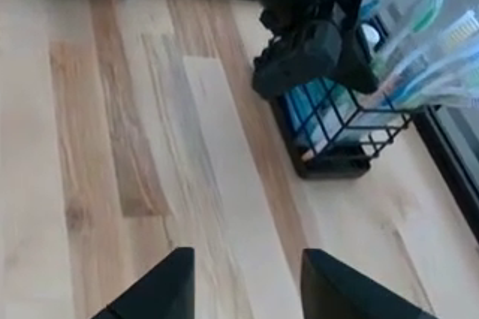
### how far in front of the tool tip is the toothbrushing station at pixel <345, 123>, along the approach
About 299 millimeters.

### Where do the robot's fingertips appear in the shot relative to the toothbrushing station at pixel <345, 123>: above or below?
Below.

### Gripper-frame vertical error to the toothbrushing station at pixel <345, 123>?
39 millimeters down.

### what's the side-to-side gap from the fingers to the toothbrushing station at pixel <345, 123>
107 millimeters to the right.

